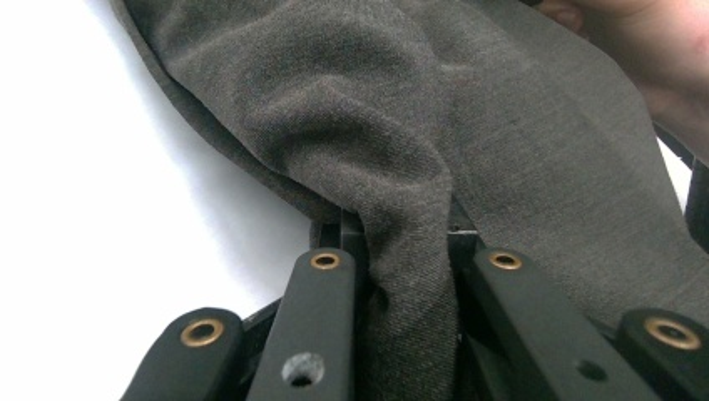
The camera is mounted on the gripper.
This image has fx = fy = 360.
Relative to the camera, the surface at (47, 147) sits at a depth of 5.6 inches.
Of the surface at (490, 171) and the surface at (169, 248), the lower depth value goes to the surface at (490, 171).
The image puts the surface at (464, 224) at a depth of 3.4 inches.
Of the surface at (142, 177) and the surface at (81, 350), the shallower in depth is the surface at (81, 350).
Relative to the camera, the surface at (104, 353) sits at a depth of 4.8 inches.
